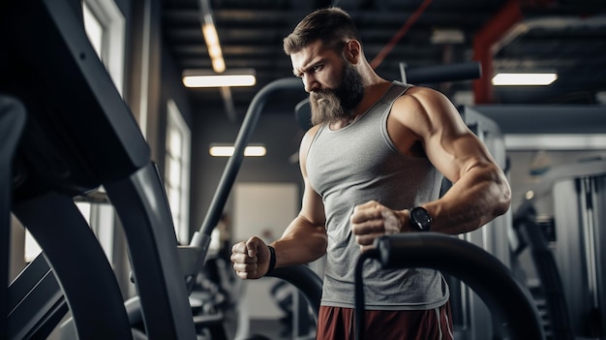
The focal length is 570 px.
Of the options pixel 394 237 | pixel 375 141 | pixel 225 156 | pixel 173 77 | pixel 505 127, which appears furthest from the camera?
pixel 225 156

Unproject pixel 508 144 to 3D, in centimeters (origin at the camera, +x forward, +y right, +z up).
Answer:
(460, 166, 20)

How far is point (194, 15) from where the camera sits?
664cm

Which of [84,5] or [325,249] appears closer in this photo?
[325,249]

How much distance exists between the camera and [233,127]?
10000mm

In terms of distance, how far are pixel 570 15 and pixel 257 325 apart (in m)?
5.66

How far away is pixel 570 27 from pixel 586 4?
1552 millimetres

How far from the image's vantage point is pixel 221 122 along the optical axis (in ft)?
32.8

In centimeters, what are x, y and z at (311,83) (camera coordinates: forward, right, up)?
(142, 2, 21)

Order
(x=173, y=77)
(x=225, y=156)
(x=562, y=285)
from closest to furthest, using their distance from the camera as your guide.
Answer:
1. (x=562, y=285)
2. (x=173, y=77)
3. (x=225, y=156)

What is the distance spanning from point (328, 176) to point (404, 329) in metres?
0.40

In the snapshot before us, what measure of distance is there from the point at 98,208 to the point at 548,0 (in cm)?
445

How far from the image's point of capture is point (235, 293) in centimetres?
502

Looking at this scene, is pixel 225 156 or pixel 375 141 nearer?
pixel 375 141

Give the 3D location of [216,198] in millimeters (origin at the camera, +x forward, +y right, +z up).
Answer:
(1641, -249, -81)

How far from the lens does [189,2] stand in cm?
636

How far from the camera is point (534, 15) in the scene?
6188 millimetres

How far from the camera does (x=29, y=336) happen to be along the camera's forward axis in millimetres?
1252

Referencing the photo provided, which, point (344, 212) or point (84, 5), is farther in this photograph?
point (84, 5)

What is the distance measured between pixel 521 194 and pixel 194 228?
5.10 metres

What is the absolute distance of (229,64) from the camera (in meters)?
8.40

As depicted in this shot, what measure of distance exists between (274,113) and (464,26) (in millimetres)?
4092

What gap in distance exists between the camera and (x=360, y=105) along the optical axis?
4.66 ft
